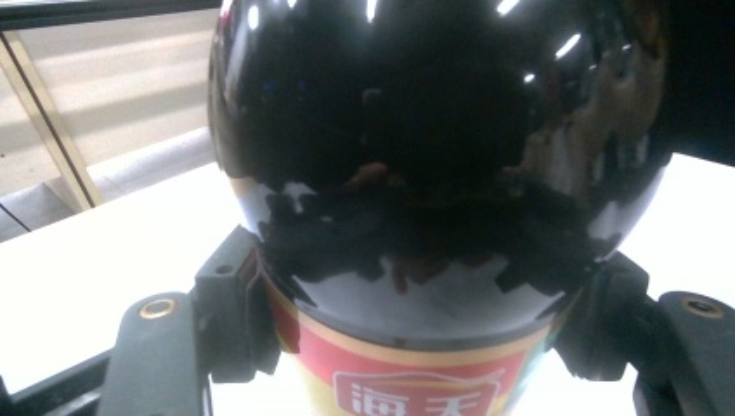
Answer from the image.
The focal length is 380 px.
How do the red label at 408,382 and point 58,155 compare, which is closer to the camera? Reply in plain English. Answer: The red label at 408,382, it seems.
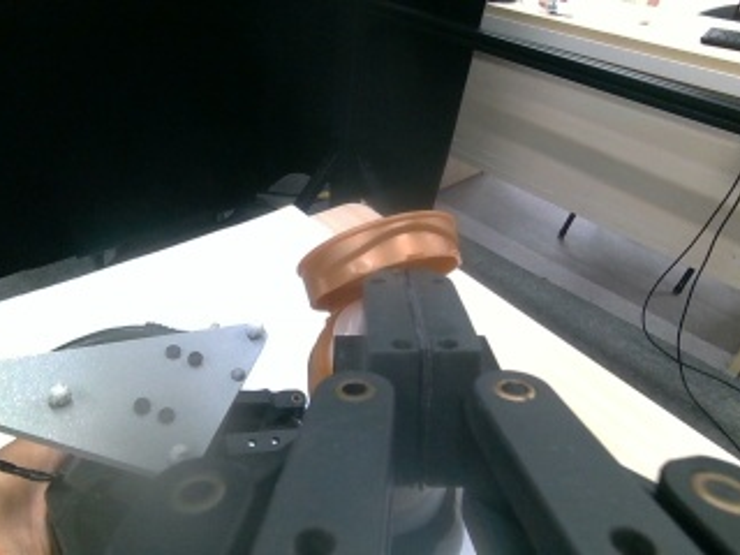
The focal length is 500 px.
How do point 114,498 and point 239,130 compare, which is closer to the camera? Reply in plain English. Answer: Point 114,498, it seems.
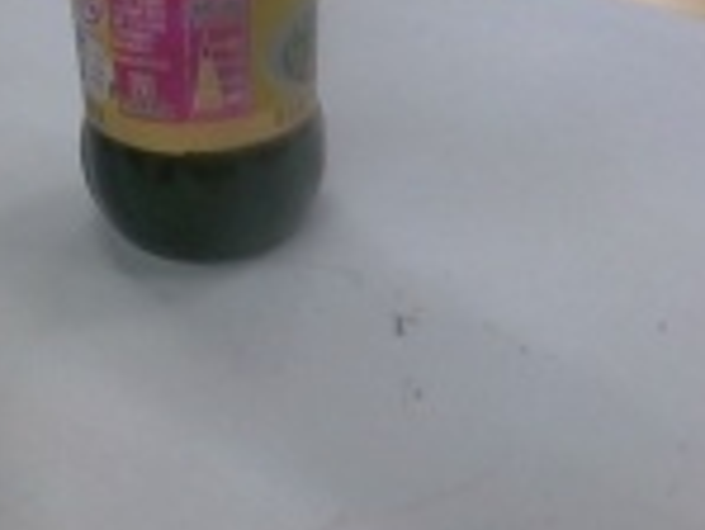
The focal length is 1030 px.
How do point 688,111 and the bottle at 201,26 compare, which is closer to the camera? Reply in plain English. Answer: The bottle at 201,26, it seems.
